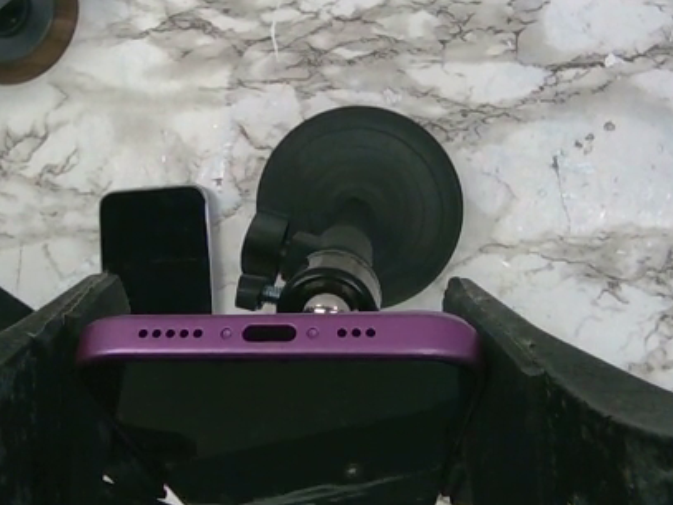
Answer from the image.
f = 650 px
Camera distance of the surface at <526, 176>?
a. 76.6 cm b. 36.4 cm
b
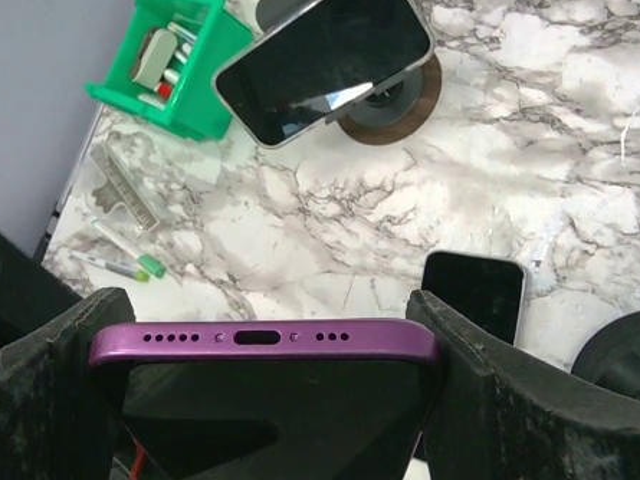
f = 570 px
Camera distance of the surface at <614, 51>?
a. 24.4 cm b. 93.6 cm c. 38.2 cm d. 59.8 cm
c
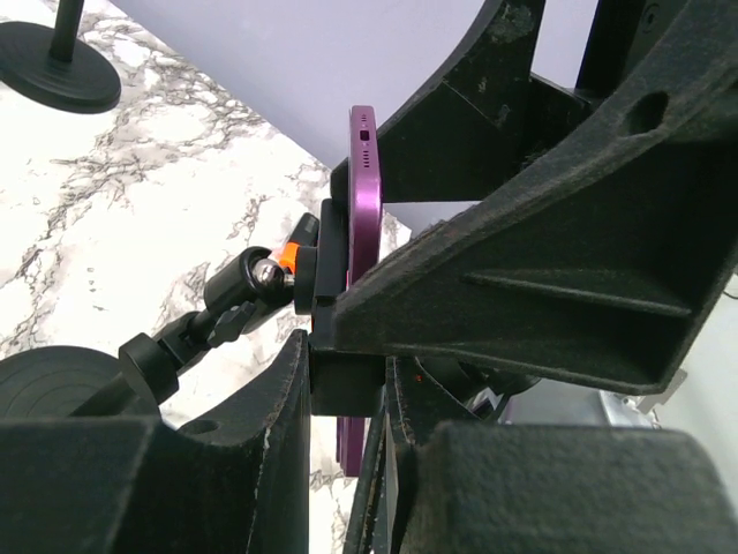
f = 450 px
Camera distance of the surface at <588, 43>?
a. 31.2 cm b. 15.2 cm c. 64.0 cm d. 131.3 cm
b
